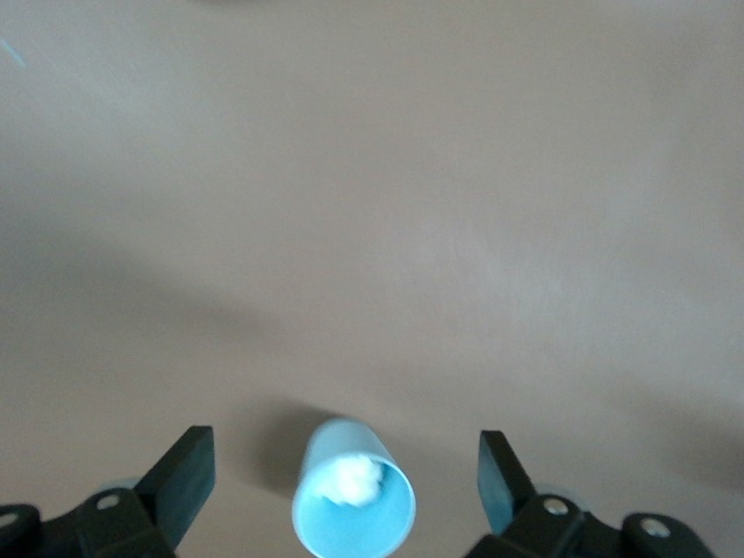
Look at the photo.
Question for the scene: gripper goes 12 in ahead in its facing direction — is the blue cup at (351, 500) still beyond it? nope
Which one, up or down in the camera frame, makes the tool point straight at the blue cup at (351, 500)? down
